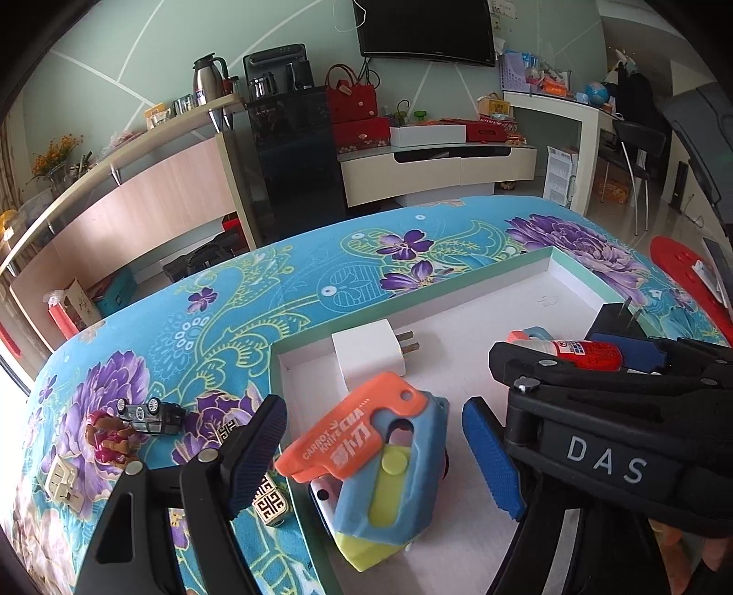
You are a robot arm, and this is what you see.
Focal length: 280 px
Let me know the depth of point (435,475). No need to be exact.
3 inches
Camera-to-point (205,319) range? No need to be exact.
10 inches
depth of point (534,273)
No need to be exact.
10 inches
